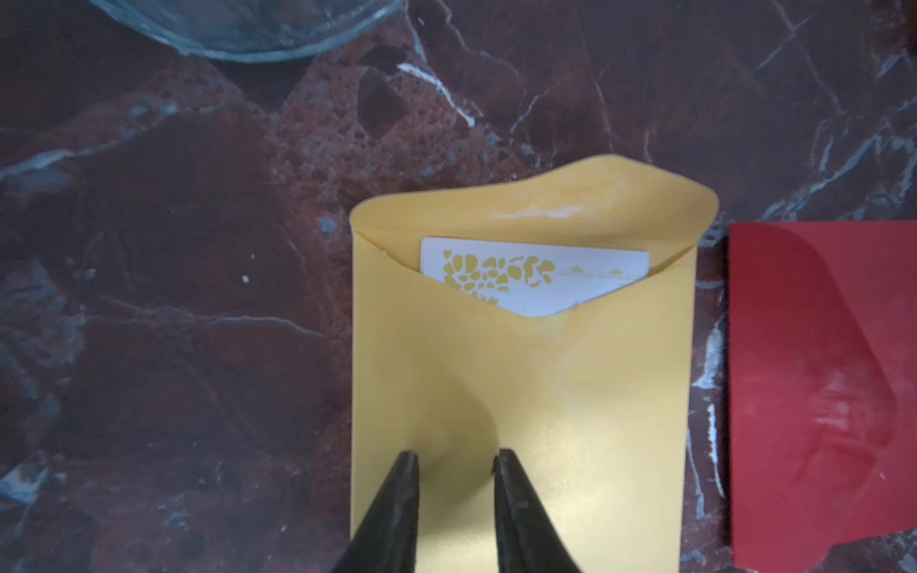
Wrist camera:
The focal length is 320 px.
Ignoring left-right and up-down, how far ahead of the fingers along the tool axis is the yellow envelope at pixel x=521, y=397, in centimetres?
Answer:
Close to 1.3 centimetres.
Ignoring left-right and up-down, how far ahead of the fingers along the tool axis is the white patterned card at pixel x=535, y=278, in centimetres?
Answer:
Close to 2.7 centimetres.
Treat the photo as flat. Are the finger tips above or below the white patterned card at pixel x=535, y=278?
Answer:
In the photo, the finger tips are below the white patterned card at pixel x=535, y=278.
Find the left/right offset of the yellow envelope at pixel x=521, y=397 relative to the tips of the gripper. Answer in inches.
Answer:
Maybe 0.8 inches right.
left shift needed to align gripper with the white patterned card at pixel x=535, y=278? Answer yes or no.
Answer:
No.
